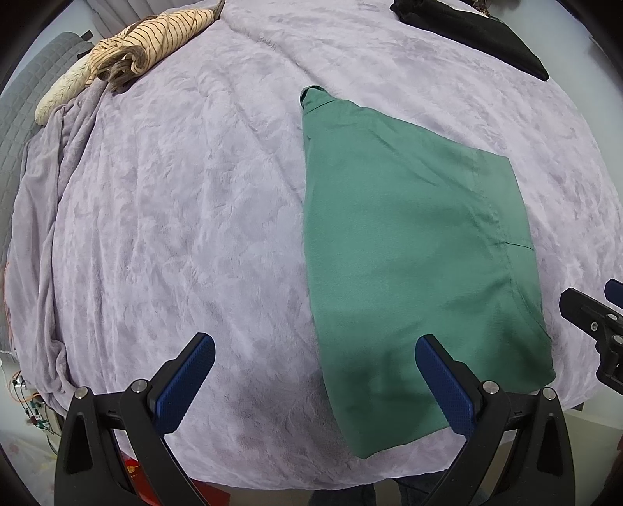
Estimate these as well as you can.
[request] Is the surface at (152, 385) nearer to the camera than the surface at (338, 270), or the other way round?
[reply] surface at (152, 385)
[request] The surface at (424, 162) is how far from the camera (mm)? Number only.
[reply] 198
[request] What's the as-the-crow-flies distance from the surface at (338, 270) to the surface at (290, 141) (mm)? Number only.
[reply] 186
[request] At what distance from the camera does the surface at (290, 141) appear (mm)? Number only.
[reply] 269
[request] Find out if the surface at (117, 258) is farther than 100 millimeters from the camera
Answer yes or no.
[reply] yes
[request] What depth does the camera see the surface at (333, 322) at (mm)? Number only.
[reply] 176
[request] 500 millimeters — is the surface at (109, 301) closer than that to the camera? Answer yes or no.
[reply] yes
